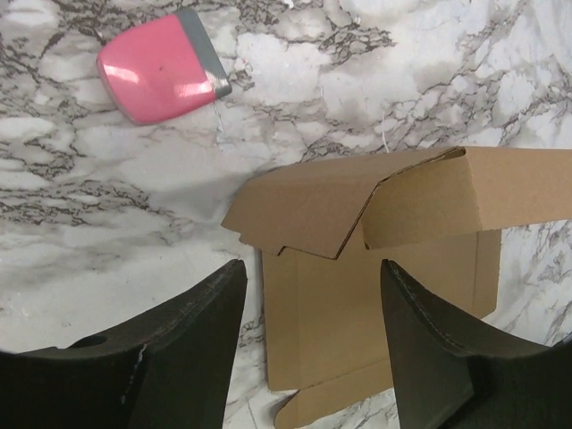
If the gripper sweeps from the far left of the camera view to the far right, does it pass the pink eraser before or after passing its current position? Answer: before
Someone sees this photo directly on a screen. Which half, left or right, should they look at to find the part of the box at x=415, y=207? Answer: right
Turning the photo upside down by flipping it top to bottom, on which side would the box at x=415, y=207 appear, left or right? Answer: right
